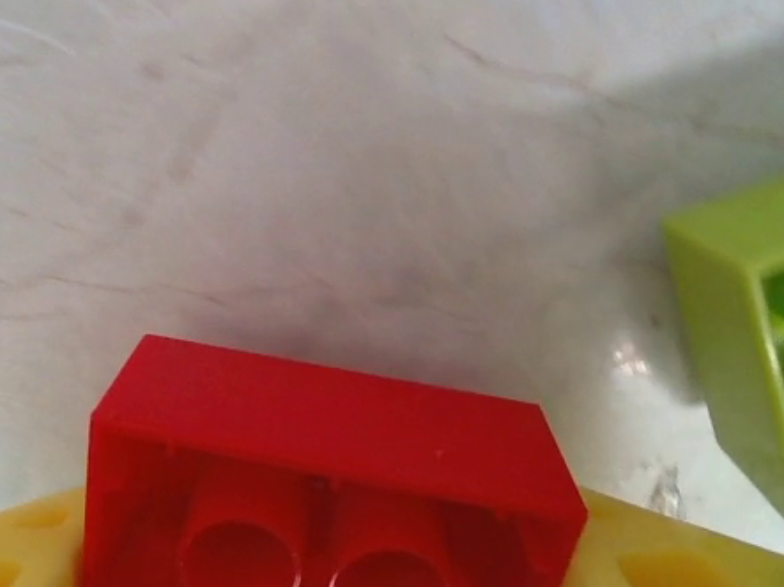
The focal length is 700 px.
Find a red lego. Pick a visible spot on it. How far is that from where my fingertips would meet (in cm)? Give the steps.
Where the fingertips would meet: at (307, 519), depth ≈ 9.3 cm
Red lego: at (305, 520), depth ≈ 7.2 cm
Ahead = object depth - fingertip depth = 7.2 - 9.3 = -2.1 cm
Right of the fingertips ≈ 0.0 cm
Down from the fingertips ≈ -0.8 cm
Total distance = sqrt(ahead^2 + right^2 + down^2) = sqrt((-2.1)^2 + 0.0^2 + (-0.8)^2) = 2.2 cm
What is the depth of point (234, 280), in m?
0.09
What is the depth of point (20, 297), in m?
0.09
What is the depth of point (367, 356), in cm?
9.1
